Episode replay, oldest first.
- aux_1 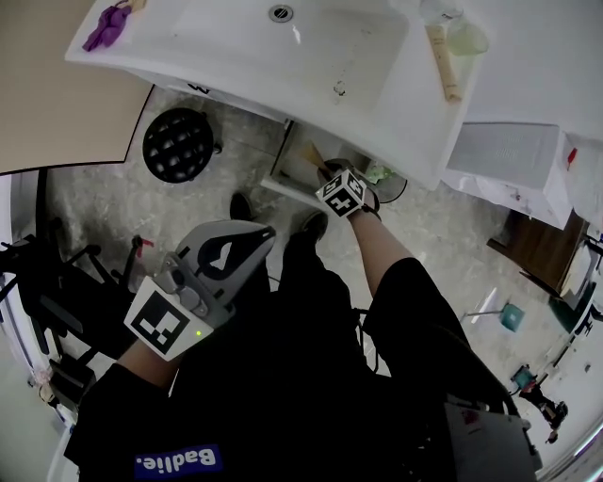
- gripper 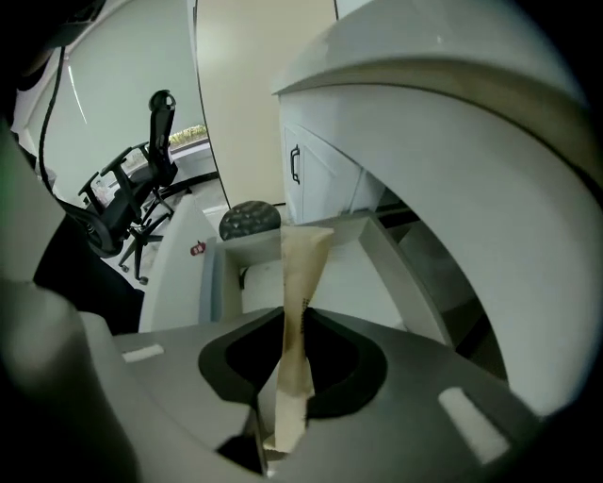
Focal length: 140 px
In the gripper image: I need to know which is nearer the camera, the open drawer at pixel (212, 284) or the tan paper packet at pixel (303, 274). The tan paper packet.
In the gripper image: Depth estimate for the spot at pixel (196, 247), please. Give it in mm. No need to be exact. Roughly 139 mm.
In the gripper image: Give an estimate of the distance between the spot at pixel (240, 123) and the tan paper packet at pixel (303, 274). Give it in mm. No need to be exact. Roughly 1057 mm.
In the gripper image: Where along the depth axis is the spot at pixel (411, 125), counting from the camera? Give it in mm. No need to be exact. Roughly 75 mm.
